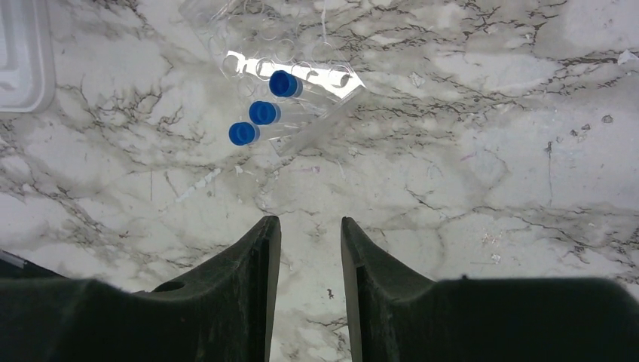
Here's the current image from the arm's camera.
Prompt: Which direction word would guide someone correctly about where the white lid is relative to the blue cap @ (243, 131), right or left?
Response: left

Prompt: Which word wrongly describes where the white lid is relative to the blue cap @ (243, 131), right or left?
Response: right

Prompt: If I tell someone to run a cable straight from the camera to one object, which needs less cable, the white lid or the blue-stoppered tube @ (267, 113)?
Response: the blue-stoppered tube

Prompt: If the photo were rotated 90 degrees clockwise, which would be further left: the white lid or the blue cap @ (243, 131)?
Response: the blue cap

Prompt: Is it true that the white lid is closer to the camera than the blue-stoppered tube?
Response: no

